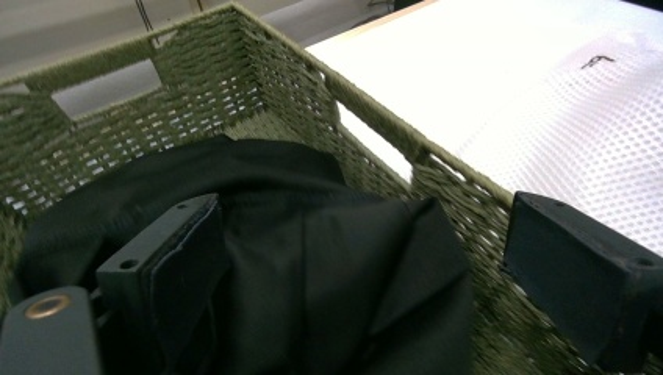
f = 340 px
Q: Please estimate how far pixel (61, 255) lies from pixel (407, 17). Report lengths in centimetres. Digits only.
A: 48.8
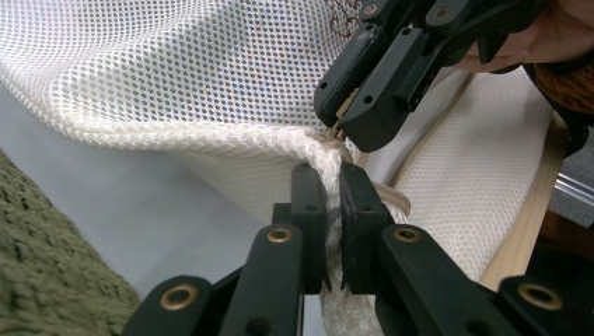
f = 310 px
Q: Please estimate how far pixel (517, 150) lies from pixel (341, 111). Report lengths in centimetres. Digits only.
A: 19.6
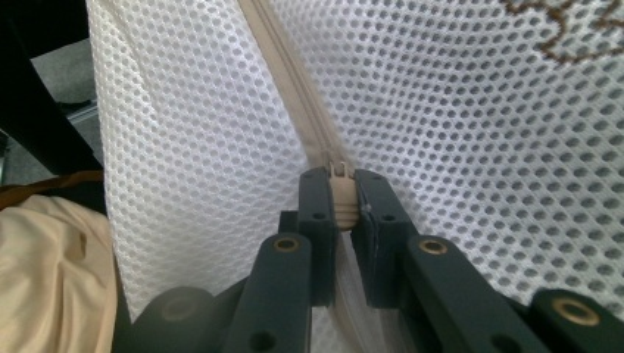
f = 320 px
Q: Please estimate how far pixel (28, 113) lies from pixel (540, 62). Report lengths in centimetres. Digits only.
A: 51.0
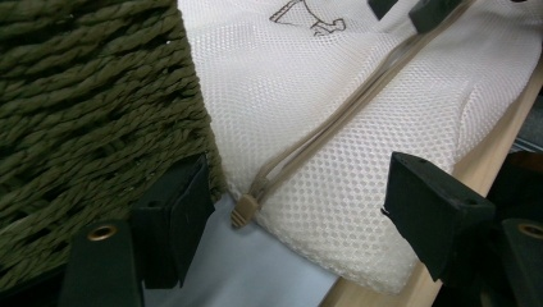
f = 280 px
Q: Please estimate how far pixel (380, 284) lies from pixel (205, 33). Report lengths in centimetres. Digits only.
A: 24.2
